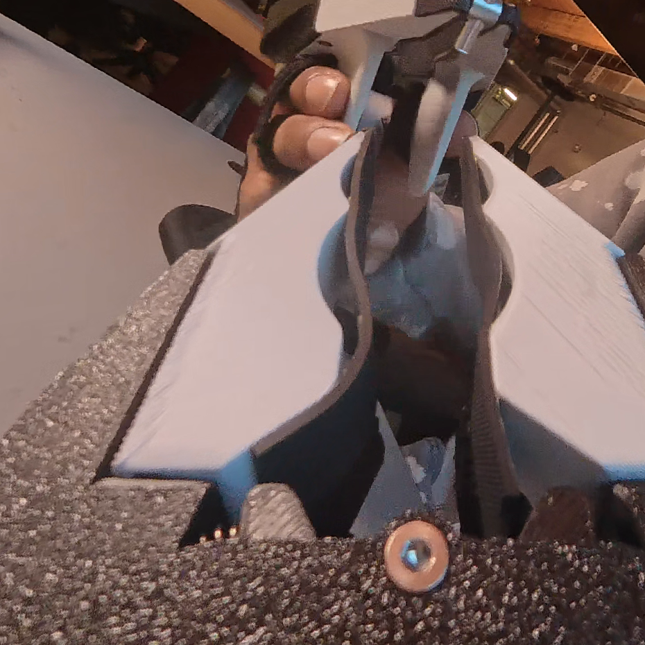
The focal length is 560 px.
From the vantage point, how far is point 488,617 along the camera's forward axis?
5.3cm

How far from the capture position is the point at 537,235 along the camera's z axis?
9.3 cm

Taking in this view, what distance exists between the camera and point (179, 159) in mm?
537

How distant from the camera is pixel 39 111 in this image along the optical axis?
1.446 ft

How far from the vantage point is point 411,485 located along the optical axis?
335mm

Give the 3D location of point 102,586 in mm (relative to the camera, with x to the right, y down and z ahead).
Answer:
(-19, 23, 65)

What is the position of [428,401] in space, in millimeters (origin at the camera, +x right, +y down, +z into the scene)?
(105, 66, 539)

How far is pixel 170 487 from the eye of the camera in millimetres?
71

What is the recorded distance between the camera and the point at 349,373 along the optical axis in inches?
3.07

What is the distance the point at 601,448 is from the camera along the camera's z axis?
65 millimetres

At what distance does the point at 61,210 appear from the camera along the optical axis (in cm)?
35.0

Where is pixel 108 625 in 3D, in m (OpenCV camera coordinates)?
(-0.017, 0.024, 0.058)
